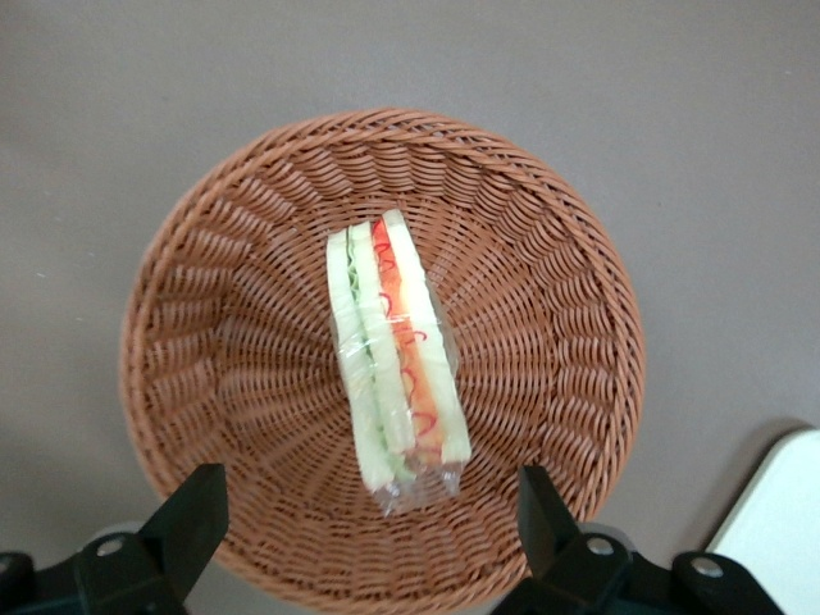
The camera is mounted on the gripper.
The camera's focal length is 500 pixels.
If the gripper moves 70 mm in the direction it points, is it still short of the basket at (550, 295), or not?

yes

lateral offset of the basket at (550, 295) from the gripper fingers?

right: 9.8 cm

